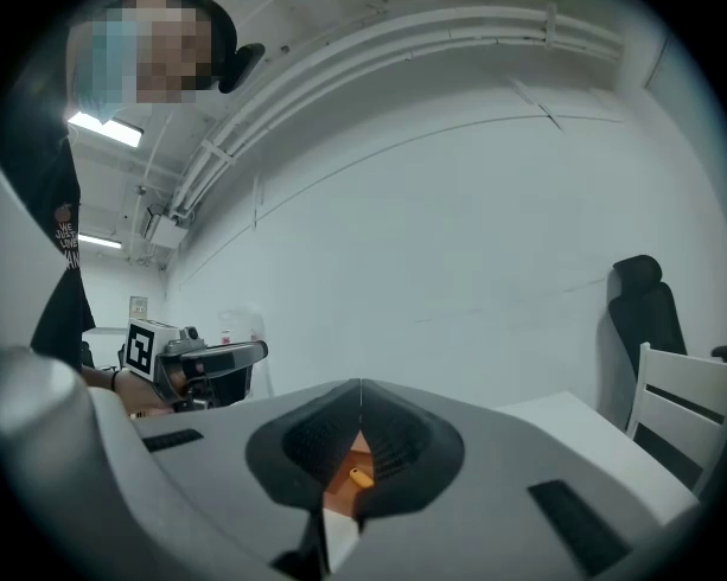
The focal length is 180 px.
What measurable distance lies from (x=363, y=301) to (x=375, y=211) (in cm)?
50.3

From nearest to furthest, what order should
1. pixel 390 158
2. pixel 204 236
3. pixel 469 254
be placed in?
pixel 469 254 → pixel 390 158 → pixel 204 236

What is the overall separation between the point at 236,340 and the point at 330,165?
1414 millimetres

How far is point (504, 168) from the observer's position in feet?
2.20

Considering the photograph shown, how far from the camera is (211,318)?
65.21 inches

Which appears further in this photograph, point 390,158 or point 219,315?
point 219,315

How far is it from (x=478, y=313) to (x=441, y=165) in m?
0.80

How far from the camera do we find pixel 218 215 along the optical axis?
74.71 inches

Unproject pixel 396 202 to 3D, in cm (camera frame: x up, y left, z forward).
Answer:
(47.7, -17.8, 89.8)

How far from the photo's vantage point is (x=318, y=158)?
1.21m

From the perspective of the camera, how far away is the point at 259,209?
1448mm

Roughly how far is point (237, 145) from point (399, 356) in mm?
2067

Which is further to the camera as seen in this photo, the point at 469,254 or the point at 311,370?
the point at 311,370

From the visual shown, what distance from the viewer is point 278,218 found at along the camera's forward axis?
1.30 metres

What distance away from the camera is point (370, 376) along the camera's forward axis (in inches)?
33.67

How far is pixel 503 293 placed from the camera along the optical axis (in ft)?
2.14

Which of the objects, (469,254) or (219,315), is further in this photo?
(219,315)

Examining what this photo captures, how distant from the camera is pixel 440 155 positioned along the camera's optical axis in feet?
2.68

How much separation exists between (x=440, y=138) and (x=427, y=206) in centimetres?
50.6

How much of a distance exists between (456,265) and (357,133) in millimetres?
1208

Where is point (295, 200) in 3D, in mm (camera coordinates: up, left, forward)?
(681, 517, 1236)

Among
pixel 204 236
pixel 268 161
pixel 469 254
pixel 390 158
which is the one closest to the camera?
pixel 469 254

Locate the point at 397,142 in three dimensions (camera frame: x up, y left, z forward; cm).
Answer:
(94.1, -21.6, 93.6)
